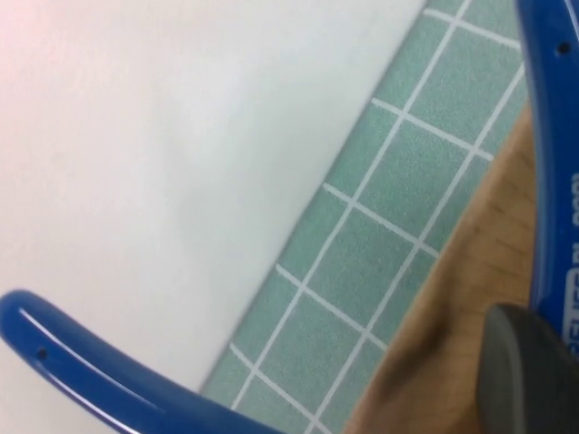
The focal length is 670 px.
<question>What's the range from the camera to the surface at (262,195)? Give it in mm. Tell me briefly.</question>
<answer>That's 338 millimeters.</answer>
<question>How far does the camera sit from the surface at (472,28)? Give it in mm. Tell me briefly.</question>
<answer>I'd estimate 323 millimeters.</answer>
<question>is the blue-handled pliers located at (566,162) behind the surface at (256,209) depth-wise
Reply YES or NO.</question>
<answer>NO.</answer>
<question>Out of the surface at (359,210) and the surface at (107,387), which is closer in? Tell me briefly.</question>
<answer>The surface at (107,387), by the look of it.</answer>
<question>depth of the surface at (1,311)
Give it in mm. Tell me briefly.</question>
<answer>Roughly 122 millimeters.</answer>
